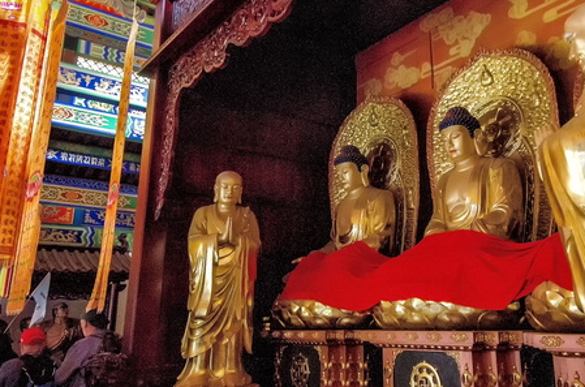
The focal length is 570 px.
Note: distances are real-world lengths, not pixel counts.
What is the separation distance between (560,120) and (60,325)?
607cm

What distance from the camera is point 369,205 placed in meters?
3.70

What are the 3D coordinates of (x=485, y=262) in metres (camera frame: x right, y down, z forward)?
(0.77, 0.28, 2.21)

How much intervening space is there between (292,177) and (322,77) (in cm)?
85

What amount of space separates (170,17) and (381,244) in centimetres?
214

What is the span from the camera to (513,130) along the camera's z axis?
3276mm

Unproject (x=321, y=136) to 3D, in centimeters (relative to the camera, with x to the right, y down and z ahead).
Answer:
(23, -45, 452)

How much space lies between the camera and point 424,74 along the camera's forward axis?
396 centimetres

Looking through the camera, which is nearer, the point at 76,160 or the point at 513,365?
the point at 513,365

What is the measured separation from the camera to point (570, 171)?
54.3 inches

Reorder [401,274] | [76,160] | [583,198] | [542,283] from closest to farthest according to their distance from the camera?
[583,198] → [542,283] → [401,274] → [76,160]

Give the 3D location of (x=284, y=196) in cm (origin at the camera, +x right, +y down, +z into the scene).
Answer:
(-5, 2, 429)

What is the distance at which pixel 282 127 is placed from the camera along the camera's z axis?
14.3ft

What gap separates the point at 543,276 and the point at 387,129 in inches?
84.4

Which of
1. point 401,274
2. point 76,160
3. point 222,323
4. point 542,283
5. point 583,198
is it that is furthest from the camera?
point 76,160

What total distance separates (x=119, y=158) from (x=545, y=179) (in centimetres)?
397

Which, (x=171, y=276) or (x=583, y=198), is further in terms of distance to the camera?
(x=171, y=276)

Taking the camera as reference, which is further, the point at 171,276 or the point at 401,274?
the point at 171,276

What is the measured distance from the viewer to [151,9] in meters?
8.97

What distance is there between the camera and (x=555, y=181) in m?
1.43

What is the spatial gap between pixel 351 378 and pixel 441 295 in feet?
3.31

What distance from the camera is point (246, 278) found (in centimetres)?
342

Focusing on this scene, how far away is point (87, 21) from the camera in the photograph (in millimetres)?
8041
